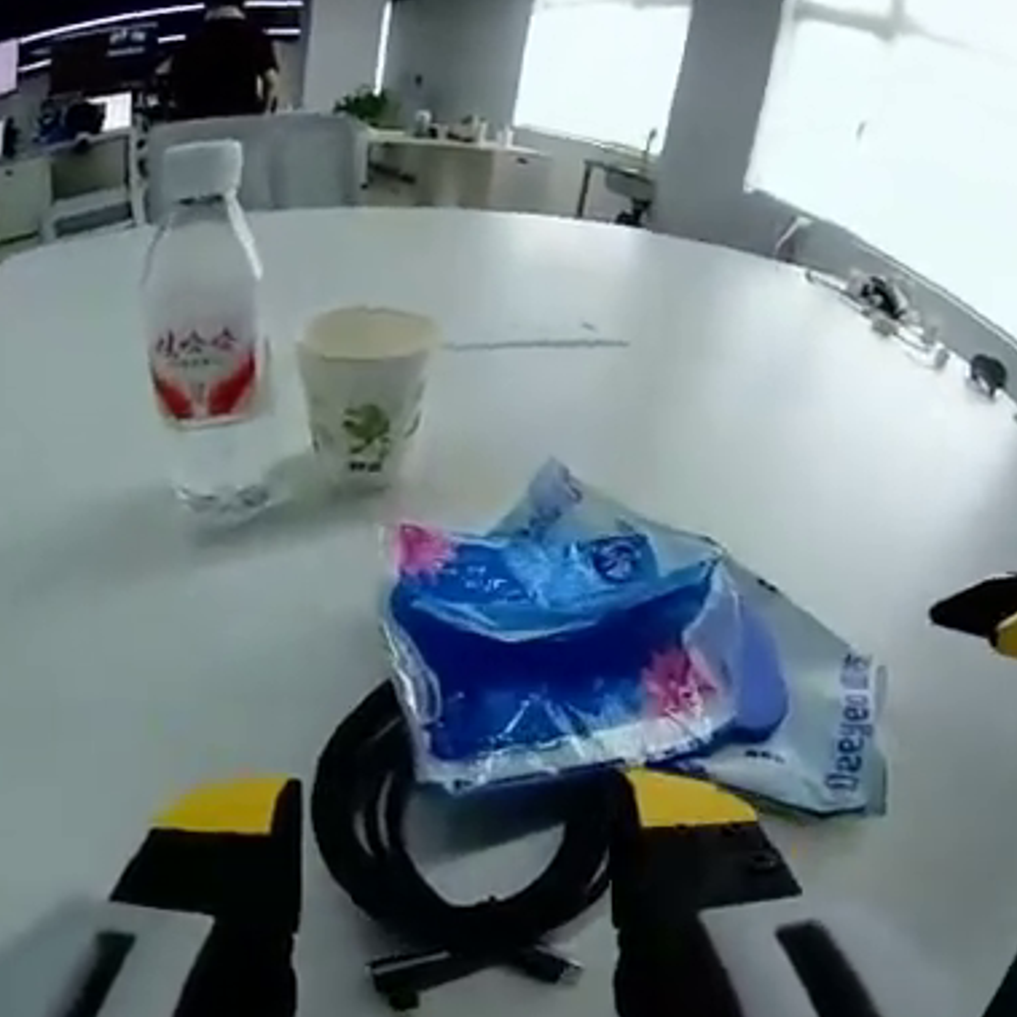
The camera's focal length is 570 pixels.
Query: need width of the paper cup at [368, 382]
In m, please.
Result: About 0.055 m.
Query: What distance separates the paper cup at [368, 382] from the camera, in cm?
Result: About 24.7 cm.
